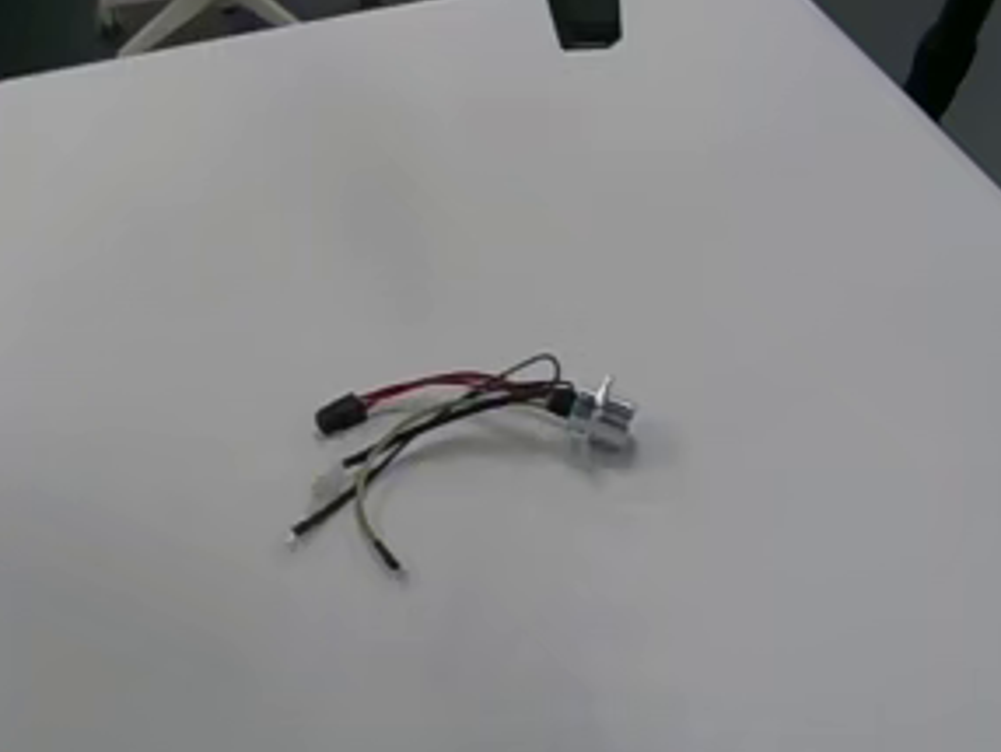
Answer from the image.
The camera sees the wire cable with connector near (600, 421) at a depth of 27.4 inches.
